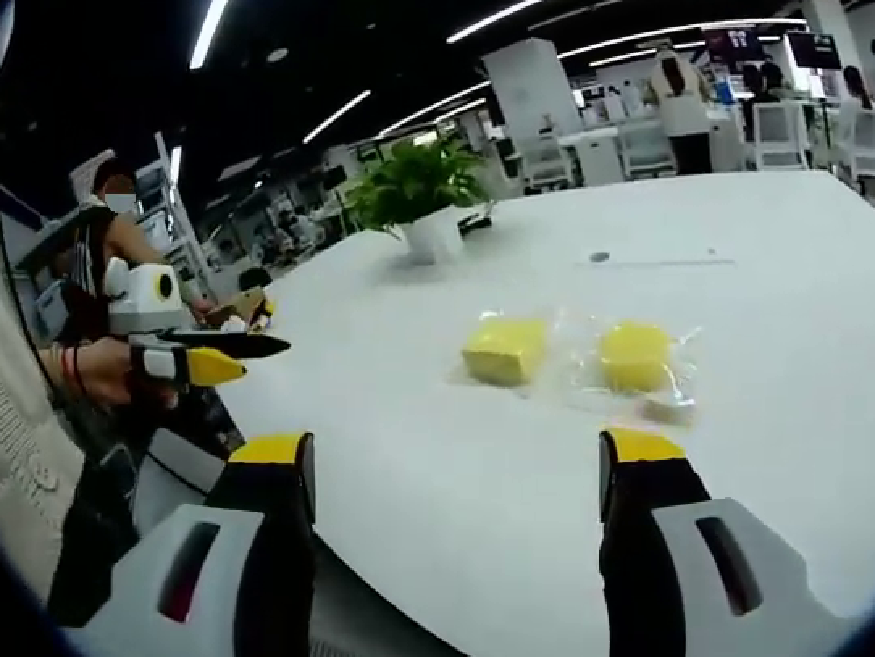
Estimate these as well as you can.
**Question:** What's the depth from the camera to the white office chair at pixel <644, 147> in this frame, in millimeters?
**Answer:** 2566

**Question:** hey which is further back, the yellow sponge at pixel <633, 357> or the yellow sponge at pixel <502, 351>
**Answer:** yellow sponge at pixel <502, 351>

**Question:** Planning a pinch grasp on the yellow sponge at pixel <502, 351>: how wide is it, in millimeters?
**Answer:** 100

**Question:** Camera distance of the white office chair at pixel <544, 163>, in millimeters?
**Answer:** 3331

